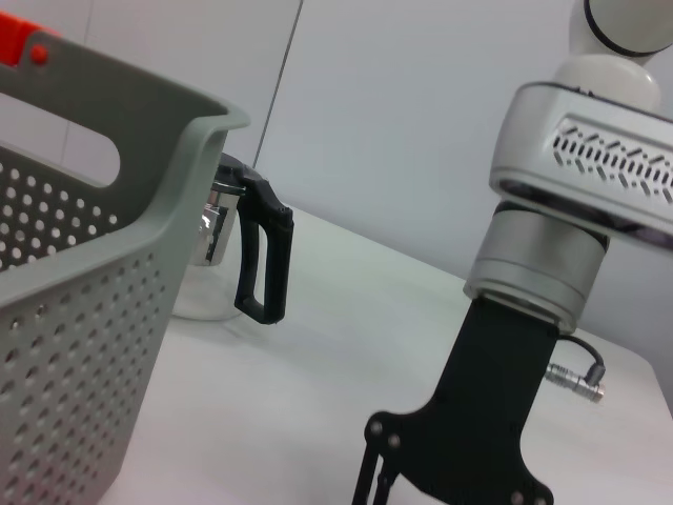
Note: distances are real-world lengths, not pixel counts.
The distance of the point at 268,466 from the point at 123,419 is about 12 centimeters.
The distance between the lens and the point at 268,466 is 37 centimeters.
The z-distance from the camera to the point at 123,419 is 28 centimeters.
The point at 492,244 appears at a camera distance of 32 centimeters.
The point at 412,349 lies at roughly 59 centimeters from the camera.
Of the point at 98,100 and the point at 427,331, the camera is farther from the point at 427,331.
